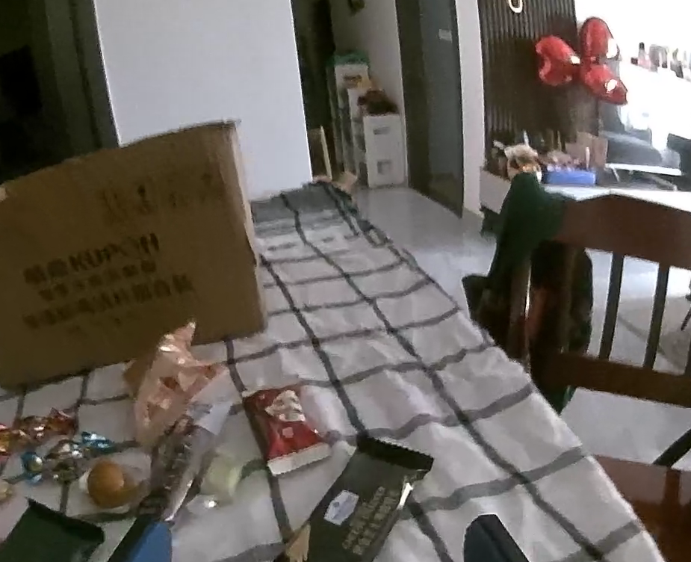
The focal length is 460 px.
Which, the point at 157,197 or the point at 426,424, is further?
the point at 157,197

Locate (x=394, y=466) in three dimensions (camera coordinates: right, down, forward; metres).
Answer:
(0.024, 0.087, 0.204)

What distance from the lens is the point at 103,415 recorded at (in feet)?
0.869

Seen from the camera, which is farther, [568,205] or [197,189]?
[568,205]

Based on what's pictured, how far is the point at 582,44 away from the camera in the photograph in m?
2.237

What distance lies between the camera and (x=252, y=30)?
1302 mm

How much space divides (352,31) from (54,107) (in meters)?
3.401

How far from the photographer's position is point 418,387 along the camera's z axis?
268 millimetres

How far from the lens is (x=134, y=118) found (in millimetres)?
1304

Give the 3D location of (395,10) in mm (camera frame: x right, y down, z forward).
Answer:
(404, -2145, 3137)

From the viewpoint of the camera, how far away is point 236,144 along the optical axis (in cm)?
29.2

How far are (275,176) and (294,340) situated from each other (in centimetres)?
126.8

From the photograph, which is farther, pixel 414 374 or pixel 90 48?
pixel 90 48

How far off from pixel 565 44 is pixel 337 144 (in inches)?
87.84

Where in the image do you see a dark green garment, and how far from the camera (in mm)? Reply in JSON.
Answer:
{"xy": [521, 235], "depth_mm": 446}

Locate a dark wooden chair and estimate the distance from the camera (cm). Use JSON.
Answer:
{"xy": [677, 341], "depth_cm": 157.8}

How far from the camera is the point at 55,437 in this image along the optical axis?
0.810ft

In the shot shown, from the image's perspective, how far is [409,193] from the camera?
353.8 cm

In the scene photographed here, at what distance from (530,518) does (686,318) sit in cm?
202.7
